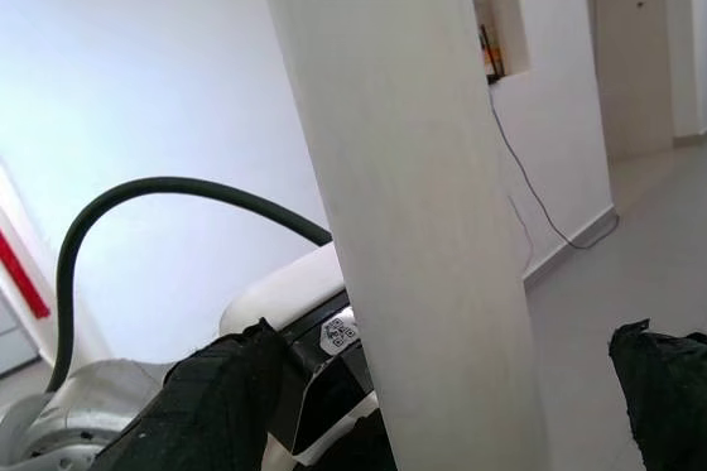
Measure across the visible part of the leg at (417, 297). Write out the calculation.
Real span ≈ 2.8 cm
Endpoints: (354, 310), (519, 277)
Span in the image = √((519 − 354)² + (310 − 277)²) = 168 px
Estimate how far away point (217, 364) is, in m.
0.079
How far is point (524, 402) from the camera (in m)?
0.087
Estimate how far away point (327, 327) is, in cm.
11.6
